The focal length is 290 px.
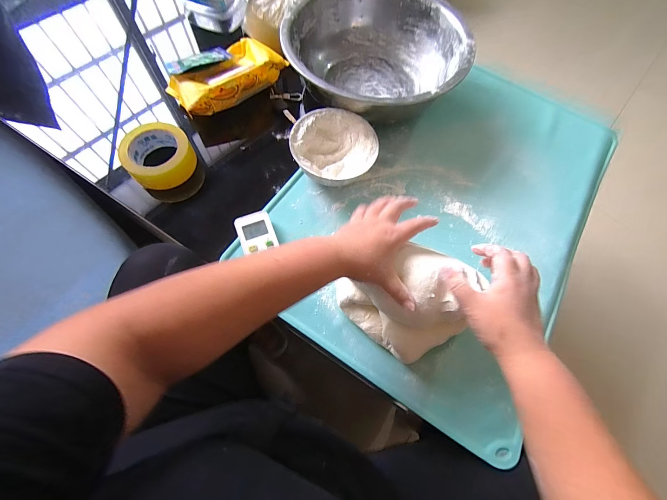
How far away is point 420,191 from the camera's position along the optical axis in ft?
1.738

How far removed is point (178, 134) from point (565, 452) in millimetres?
620

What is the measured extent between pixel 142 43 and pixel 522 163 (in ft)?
8.220

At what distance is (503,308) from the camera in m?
0.285

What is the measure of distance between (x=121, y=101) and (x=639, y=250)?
3404mm

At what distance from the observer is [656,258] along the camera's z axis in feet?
5.177

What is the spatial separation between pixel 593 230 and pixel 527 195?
70.34 inches

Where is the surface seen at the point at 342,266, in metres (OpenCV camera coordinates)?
(0.009, 0.017, 0.305)

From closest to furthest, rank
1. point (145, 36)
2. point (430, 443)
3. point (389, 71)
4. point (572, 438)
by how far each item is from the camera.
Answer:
point (572, 438)
point (430, 443)
point (389, 71)
point (145, 36)

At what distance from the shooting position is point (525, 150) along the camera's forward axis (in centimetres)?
57.7

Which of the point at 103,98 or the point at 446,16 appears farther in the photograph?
the point at 103,98

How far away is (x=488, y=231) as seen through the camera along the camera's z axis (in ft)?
1.658

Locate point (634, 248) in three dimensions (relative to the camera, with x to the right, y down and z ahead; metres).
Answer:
(1.713, -0.006, 1.666)

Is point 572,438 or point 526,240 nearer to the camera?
point 572,438

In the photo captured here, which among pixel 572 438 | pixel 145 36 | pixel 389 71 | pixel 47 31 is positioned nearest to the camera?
pixel 572 438

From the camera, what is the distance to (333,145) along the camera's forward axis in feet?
1.745

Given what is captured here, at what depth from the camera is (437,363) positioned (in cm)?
41.9

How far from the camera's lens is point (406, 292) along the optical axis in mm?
333

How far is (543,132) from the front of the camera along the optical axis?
597 mm

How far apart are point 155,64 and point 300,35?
2191 mm

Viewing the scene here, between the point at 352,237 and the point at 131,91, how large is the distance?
2588 millimetres

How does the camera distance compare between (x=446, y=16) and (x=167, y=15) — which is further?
(x=167, y=15)

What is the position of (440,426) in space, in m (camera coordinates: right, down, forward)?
(0.142, 0.235, 0.390)
